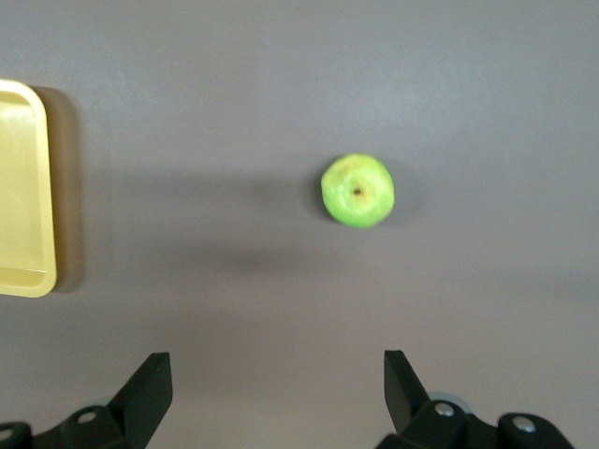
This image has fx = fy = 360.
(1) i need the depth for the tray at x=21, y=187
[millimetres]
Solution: 454 mm
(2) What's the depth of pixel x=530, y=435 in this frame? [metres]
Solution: 0.090 m
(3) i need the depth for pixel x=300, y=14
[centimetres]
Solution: 38.5 cm
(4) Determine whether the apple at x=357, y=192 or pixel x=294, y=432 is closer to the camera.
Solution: The apple at x=357, y=192
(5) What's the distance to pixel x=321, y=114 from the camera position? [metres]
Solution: 0.407 m
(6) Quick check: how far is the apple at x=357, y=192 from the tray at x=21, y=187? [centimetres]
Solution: 42.3 cm
